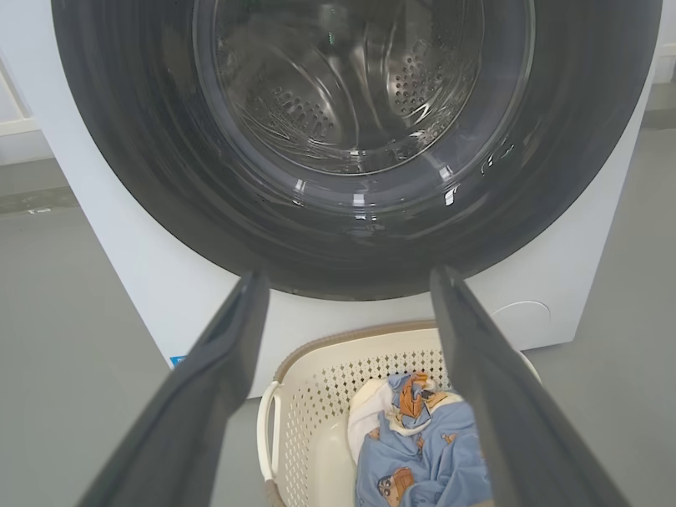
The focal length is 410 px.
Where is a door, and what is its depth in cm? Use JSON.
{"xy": [577, 164], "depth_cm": 38.8}
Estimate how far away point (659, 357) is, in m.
0.60
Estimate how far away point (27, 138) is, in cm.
111.2
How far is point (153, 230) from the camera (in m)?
0.42
